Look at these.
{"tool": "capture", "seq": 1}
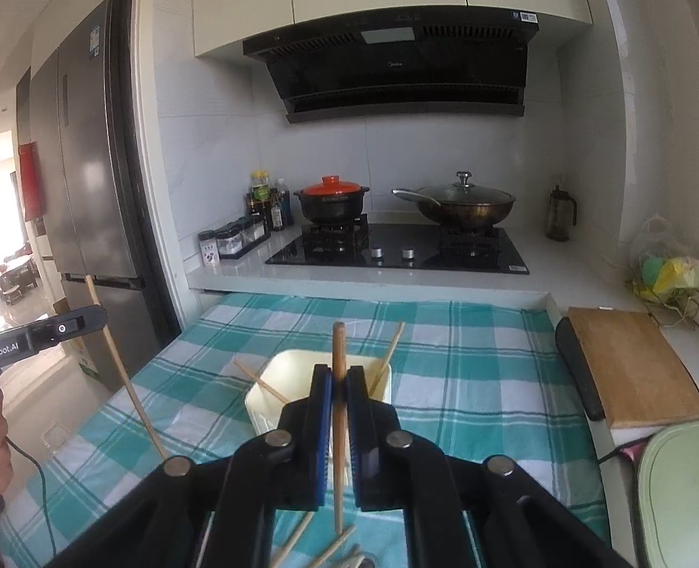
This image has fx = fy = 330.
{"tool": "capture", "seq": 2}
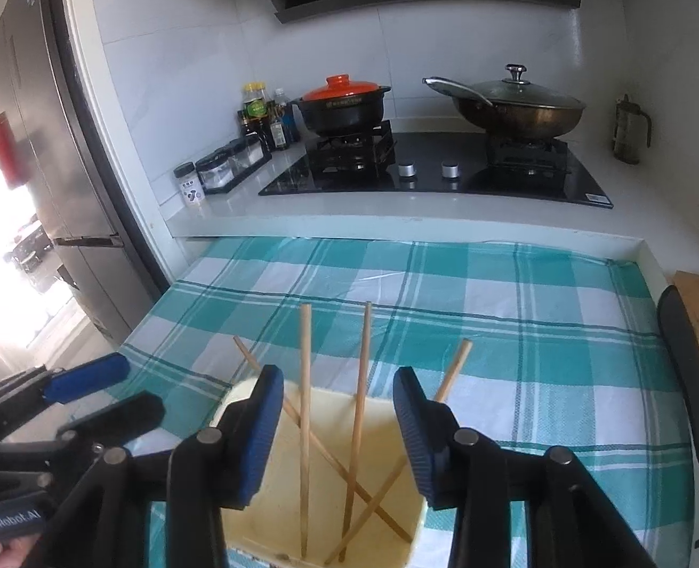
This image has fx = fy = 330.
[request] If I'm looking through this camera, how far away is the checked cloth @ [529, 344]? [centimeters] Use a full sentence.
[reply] The z-distance from the camera to the checked cloth @ [529, 344] is 35.3 centimetres.
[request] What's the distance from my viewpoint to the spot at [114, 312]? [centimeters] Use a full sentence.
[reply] Looking through the camera, the spot at [114, 312] is about 117.4 centimetres away.
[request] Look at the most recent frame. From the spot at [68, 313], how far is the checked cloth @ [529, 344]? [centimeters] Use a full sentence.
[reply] The 3D distance between the spot at [68, 313] and the checked cloth @ [529, 344] comes to 352.6 centimetres.
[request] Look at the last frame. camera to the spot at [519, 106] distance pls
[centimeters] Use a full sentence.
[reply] The depth of the spot at [519, 106] is 47.9 centimetres.
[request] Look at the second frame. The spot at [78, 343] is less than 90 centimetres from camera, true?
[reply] No
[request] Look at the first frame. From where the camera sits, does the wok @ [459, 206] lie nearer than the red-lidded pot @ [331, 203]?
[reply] Yes
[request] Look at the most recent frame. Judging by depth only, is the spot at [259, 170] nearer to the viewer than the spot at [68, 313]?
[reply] Yes
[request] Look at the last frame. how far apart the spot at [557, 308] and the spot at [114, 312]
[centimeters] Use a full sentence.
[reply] The distance of the spot at [557, 308] from the spot at [114, 312] is about 154.3 centimetres.
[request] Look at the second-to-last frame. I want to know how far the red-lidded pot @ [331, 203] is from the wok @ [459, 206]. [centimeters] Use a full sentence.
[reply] distance from the red-lidded pot @ [331, 203] to the wok @ [459, 206] is roughly 38.4 centimetres
